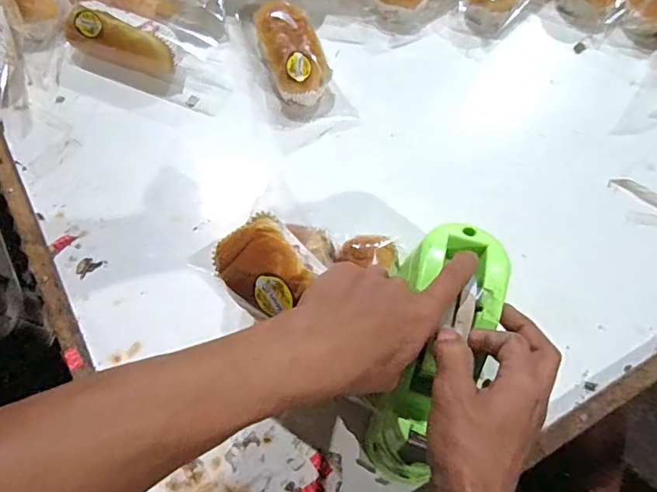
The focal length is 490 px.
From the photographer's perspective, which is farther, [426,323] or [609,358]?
[609,358]

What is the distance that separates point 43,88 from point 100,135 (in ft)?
0.342

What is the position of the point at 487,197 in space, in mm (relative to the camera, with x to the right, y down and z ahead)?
(169, -54, 556)

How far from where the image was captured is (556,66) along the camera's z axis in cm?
61.6

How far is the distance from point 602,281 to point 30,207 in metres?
0.588

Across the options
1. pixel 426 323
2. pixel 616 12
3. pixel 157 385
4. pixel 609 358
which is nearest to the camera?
pixel 157 385

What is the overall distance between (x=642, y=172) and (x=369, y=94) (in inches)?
11.98

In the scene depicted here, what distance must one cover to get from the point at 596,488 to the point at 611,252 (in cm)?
24.1

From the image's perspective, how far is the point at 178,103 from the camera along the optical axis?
0.569 metres

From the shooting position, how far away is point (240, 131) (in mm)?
558

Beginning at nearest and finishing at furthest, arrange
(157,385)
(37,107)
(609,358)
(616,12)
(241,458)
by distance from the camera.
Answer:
1. (157,385)
2. (241,458)
3. (609,358)
4. (37,107)
5. (616,12)

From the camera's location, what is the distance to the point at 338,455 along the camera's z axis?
1.431 ft

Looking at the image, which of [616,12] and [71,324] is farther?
[616,12]

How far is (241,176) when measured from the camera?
529 mm

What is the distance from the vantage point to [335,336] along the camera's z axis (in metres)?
0.293

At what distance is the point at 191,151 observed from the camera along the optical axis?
54.1 cm

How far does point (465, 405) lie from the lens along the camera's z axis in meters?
0.316

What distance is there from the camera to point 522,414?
0.322 metres

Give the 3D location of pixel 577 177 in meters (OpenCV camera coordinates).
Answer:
(0.263, -0.075, 0.563)

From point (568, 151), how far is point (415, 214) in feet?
0.606

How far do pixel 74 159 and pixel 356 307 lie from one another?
393mm

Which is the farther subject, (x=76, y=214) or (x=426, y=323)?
(x=76, y=214)

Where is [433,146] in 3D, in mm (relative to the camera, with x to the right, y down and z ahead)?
(116, -114, 573)
